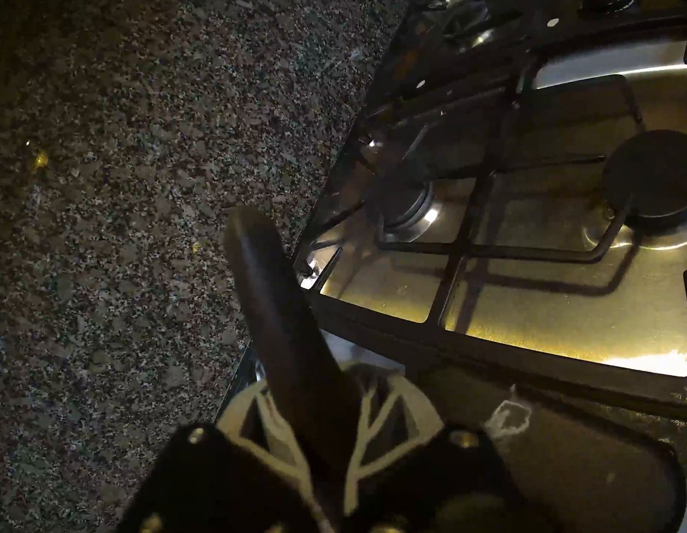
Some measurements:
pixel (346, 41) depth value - 0.558 metres
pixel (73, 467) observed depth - 0.364 metres
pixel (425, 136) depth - 0.387 metres
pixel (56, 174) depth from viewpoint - 0.341 metres
